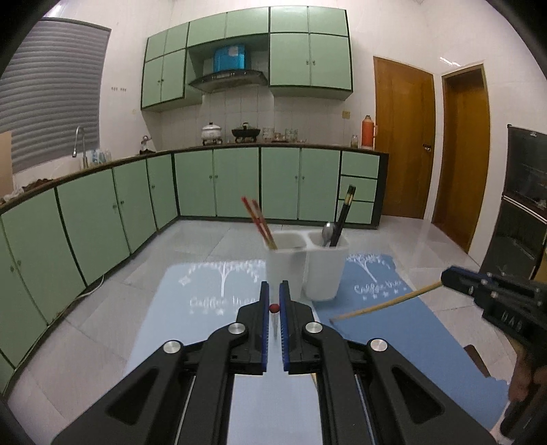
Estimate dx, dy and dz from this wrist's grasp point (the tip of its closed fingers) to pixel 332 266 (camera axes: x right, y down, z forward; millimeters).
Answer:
(104, 23, 228)

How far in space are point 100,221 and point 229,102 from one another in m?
1.917

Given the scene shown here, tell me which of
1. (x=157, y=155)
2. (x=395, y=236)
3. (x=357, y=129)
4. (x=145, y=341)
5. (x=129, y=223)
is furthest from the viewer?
(x=357, y=129)

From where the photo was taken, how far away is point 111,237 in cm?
118.0

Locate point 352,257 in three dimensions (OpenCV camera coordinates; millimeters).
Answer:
(216, 67, 542)

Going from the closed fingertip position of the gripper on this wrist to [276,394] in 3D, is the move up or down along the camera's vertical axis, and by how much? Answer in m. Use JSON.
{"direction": "down", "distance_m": 0.179}

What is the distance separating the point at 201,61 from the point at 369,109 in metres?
2.120

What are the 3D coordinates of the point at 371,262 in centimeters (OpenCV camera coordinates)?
(26.0, 7.9, 51.3)

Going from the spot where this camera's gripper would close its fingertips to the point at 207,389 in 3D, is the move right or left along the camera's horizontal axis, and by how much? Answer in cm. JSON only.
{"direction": "left", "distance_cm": 1.8}

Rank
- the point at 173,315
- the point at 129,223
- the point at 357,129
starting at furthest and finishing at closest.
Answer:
1. the point at 357,129
2. the point at 129,223
3. the point at 173,315

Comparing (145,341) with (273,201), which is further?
(273,201)

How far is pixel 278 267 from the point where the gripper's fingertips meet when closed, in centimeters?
21.7

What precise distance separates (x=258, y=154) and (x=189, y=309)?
1.701 m

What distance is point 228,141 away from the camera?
229.9cm

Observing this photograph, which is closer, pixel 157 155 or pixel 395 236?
pixel 157 155

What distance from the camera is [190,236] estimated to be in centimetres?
183.4

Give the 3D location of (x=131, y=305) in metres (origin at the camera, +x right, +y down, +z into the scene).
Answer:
(-0.844, 0.427, 0.977)

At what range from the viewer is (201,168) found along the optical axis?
1947 mm

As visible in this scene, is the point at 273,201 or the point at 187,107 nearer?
the point at 273,201

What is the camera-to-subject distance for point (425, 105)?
1753mm

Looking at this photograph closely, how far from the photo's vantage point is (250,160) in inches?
73.12

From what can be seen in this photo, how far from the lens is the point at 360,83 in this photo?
1820mm

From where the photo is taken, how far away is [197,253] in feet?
5.078

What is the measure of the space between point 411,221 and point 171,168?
2880 millimetres

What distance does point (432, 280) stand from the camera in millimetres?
1187

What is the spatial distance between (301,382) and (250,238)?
1.601 m

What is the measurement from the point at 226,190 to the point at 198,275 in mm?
1670
